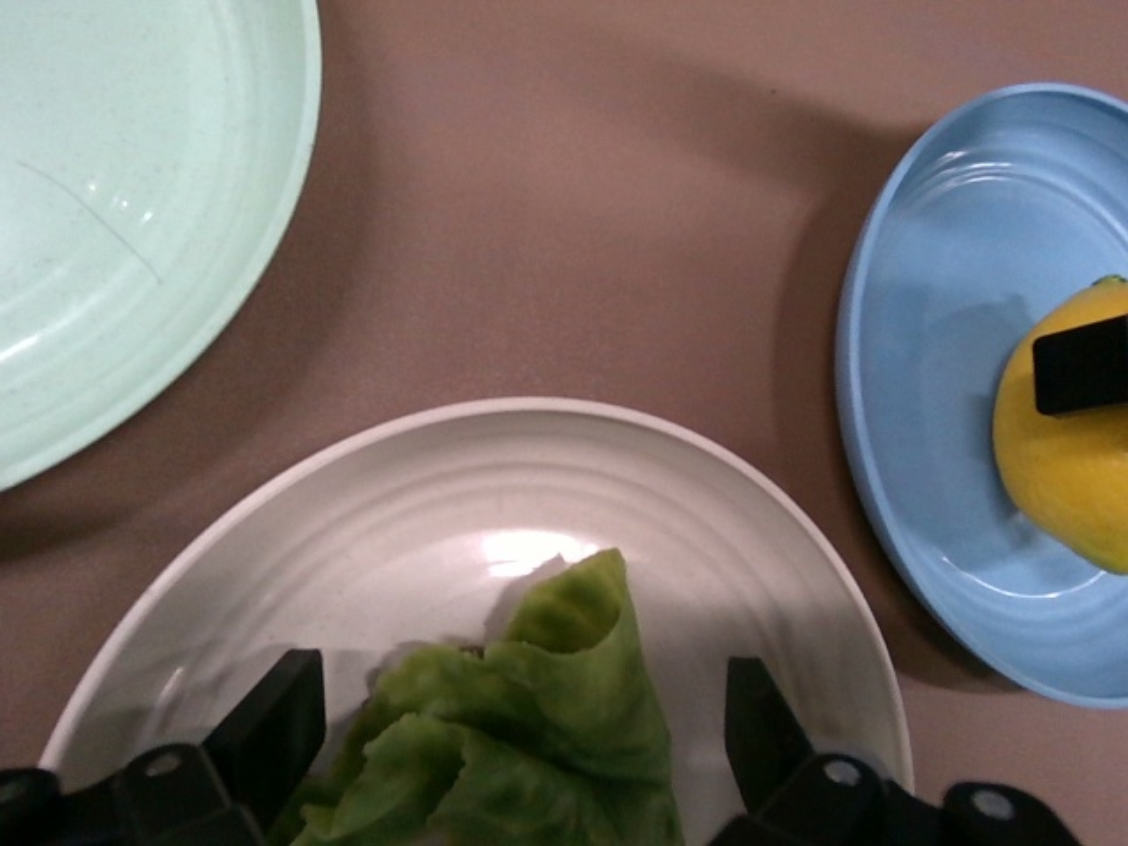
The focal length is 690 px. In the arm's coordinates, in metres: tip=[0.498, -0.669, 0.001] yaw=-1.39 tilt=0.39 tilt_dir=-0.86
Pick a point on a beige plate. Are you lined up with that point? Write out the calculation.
Beige plate: pixel (531, 467)
Going straight down, the gripper lands at: (526, 688)
Offset right in the image ≈ 0.001 m
Offset up in the image ≈ 0.053 m
Image right, in the arm's axes = (cos(yaw), sin(yaw)) = (cos(-1.39), sin(-1.39)) = (0.180, -0.984)
Image up, in the arm's axes = (-sin(yaw), cos(yaw)) = (0.984, 0.180)
Move = offset right × image right + offset up × image up = 0.001 × (0.180, -0.984) + 0.053 × (0.984, 0.180) = (0.052, 0.009) m
Goal = tip + move = (0.498, -0.669) + (0.052, 0.009) = (0.550, -0.660) m
Length of the move = √(0.052² + 0.009²) = 0.053 m
Lined up (within 0.02 m)? 0.053 ≥ 0.02, so no
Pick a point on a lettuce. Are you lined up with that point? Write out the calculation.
Lettuce: pixel (531, 749)
Going straight down, the gripper lands at: (526, 688)
Offset right in the image ≈ -0.004 m
Offset up in the image ≈ -0.007 m
Image right, in the arm's axes = (cos(yaw), sin(yaw)) = (cos(-1.39), sin(-1.39)) = (0.180, -0.984)
Image up, in the arm's axes = (-sin(yaw), cos(yaw)) = (0.984, 0.180)
Move = offset right × image right + offset up × image up = -0.004 × (0.180, -0.984) + (-0.007) × (0.984, 0.180) = (-0.008, 0.003) m
Goal = tip + move = (0.498, -0.669) + (-0.008, 0.003) = (0.490, -0.666) m
Length of the move = √((-0.008)² + 0.003²) = 0.009 m
Lined up (within 0.02 m)? 0.009 < 0.02, so yes
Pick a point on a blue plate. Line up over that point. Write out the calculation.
Blue plate: pixel (936, 351)
Going straight down, the gripper lands at: (526, 688)
Offset right in the image ≈ 0.141 m
Offset up in the image ≈ 0.090 m
Image right, in the arm's axes = (cos(yaw), sin(yaw)) = (cos(-1.39), sin(-1.39)) = (0.180, -0.984)
Image up, in the arm's axes = (-sin(yaw), cos(yaw)) = (0.984, 0.180)
Move = offset right × image right + offset up × image up = 0.141 × (0.180, -0.984) + 0.090 × (0.984, 0.180) = (0.114, -0.123) m
Goal = tip + move = (0.498, -0.669) + (0.114, -0.123) = (0.612, -0.792) m
Length of the move = √(0.114² + (-0.123)²) = 0.168 m
Lined up before the move (within 0.02 m)? 0.168 ≥ 0.02, so no
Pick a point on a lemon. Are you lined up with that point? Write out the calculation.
Lemon: pixel (1056, 476)
Going straight down, the gripper lands at: (526, 688)
Offset right in the image ≈ 0.149 m
Offset up in the image ≈ 0.049 m
Image right, in the arm's axes = (cos(yaw), sin(yaw)) = (cos(-1.39), sin(-1.39)) = (0.180, -0.984)
Image up, in the arm's axes = (-sin(yaw), cos(yaw)) = (0.984, 0.180)
Move = offset right × image right + offset up × image up = 0.149 × (0.180, -0.984) + 0.049 × (0.984, 0.180) = (0.075, -0.138) m
Goal = tip + move = (0.498, -0.669) + (0.075, -0.138) = (0.573, -0.807) m
Length of the move = √(0.075² + (-0.138)²) = 0.157 m
Lined up (within 0.02 m)? 0.157 ≥ 0.02, so no
